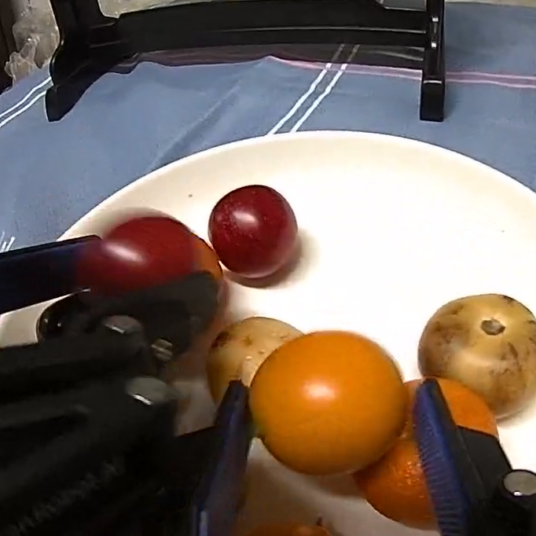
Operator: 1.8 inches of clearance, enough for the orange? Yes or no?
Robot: Yes
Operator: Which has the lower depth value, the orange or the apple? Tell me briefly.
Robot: Going with the orange.
